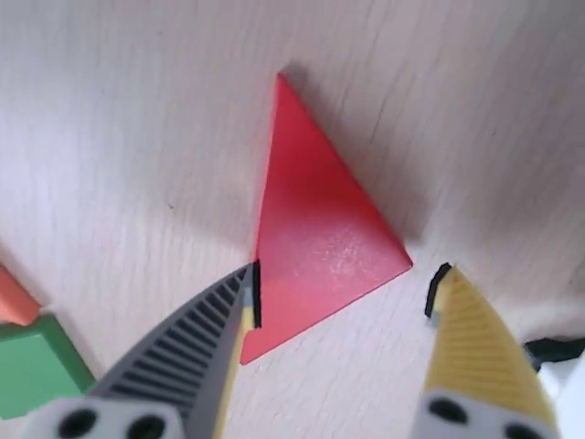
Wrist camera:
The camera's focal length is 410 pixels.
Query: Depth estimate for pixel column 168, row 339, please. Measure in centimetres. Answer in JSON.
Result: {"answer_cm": 9.3}
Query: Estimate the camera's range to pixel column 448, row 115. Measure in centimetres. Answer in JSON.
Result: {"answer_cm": 11.7}
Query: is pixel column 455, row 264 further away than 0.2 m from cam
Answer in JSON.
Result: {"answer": false}
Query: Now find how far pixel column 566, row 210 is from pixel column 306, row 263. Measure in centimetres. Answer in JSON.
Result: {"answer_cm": 8.2}
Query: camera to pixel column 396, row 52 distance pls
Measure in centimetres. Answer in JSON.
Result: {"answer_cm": 11.0}
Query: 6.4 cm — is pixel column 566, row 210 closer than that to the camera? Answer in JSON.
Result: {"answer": false}
